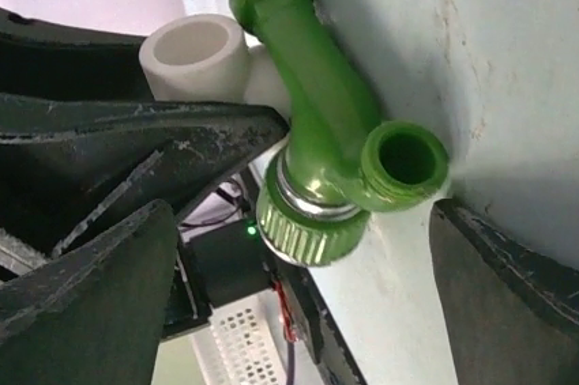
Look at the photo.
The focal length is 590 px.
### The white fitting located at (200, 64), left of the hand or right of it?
left

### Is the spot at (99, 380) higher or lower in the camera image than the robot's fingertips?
lower

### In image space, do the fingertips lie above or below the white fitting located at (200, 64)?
below

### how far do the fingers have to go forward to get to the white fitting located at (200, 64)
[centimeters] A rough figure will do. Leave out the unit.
5

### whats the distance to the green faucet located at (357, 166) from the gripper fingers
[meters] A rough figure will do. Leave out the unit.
0.02

